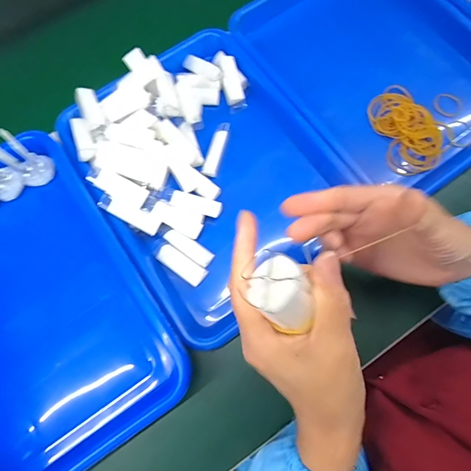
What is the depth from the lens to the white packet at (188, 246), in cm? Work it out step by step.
Edges: (167, 231), (211, 262)
Physical span across the line of sight ≈ 5.9 cm
Span in pixels = √((211 − 167)² + (262 − 231)²) = 54 px
Focal length ≈ 320 px
Depth = focal length × physical span ÷ span in pixels = 320 × 5.9 ÷ 54 = 35.0 cm
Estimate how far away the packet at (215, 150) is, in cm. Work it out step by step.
Edges: (224, 122), (207, 176)
Physical span across the line of sight ≈ 6.7 cm
Span in pixels = √((224 − 207)² + (176 − 122)²) = 57 px
Depth = focal length × physical span ÷ span in pixels = 320 × 6.7 ÷ 57 = 37.6 cm
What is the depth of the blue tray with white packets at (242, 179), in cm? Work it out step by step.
Edges: (71, 105), (225, 344)
Physical span across the line of sight ≈ 33.8 cm
Span in pixels = √((225 − 71)² + (344 − 105)²) = 284 px
Depth = focal length × physical span ÷ span in pixels = 320 × 33.8 ÷ 284 = 38.1 cm
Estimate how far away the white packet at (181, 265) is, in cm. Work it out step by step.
Edges: (158, 250), (202, 281)
Physical span across the line of sight ≈ 5.8 cm
Span in pixels = √((202 − 158)² + (281 − 250)²) = 54 px
Depth = focal length × physical span ÷ span in pixels = 320 × 5.8 ÷ 54 = 34.4 cm
